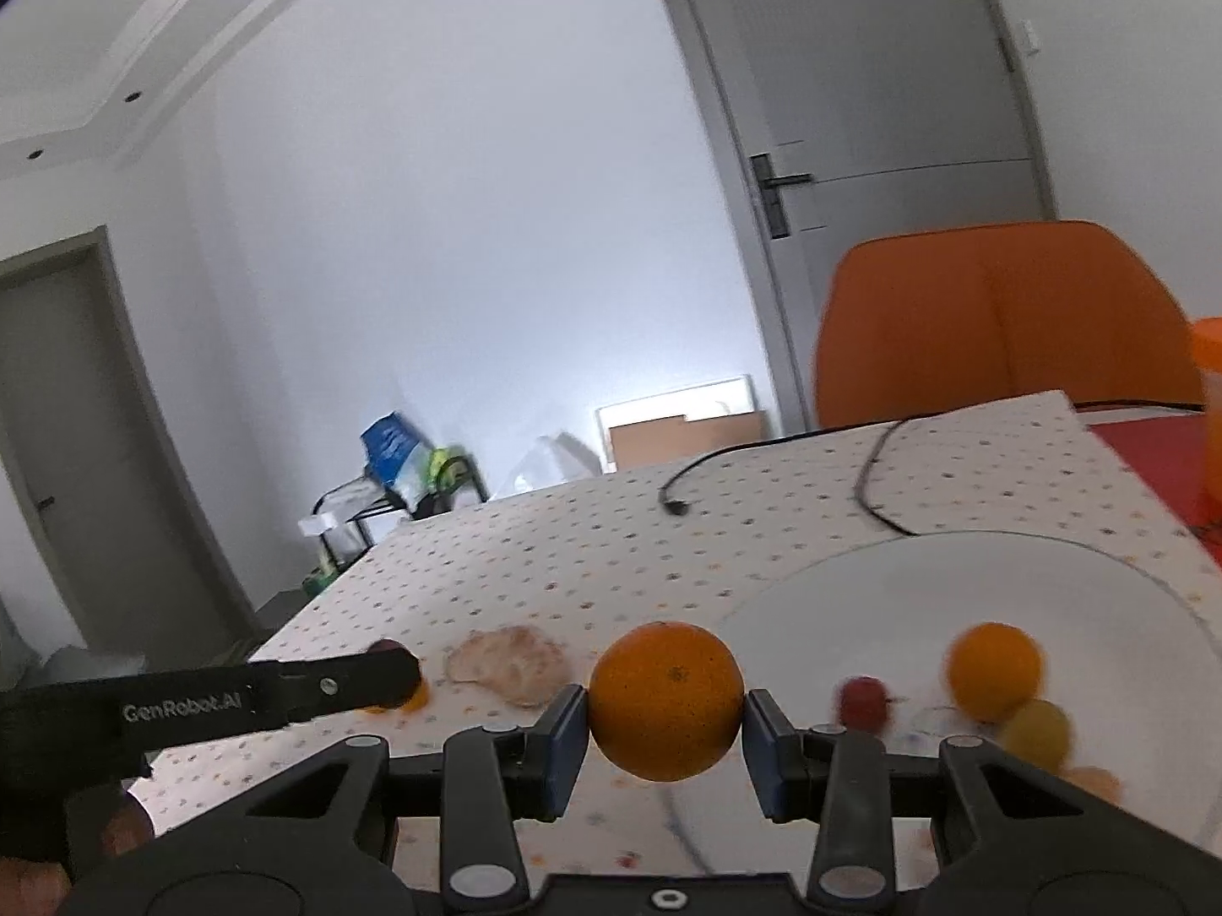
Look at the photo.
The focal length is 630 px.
Is the large orange more than 1.4 centimetres wide, edge to edge?
Answer:
Yes
What's the spatial distance between the small red fruit located at (863, 701) and the yellowish fruit located at (1036, 733), in cm? Roughly is fine.
Answer:
The segment joining the small red fruit located at (863, 701) and the yellowish fruit located at (1036, 733) has a length of 7 centimetres.
Is it the white plate or the yellowish fruit located at (1036, 733) that's farther from the camera?
Answer:
Between the white plate and the yellowish fruit located at (1036, 733), the object deeper in the scene is the white plate.
For the log: distance between the large orange located at (666, 699) and the white plate located at (1116, 600), in cm? Roughly is fine.
Answer:
The distance of the large orange from the white plate is about 21 centimetres.
